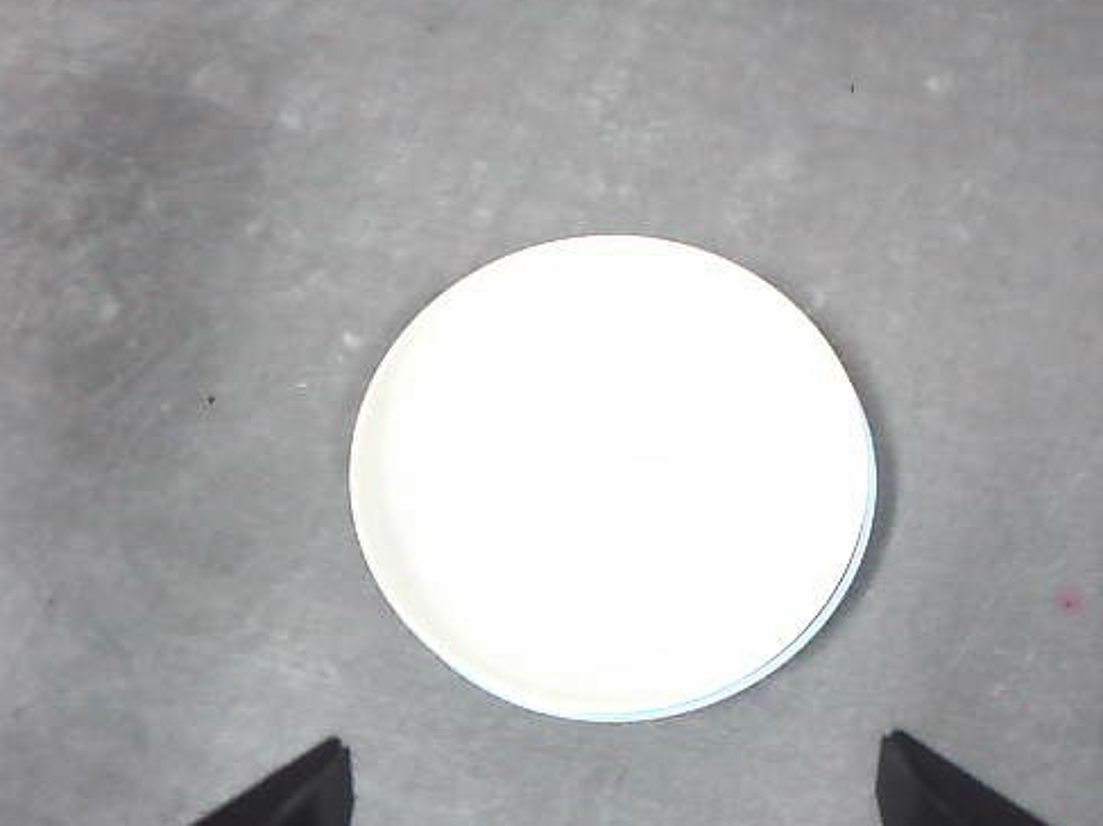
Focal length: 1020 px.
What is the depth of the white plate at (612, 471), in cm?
41.7
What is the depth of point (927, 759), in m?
0.113
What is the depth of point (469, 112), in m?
0.522
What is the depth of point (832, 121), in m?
0.494
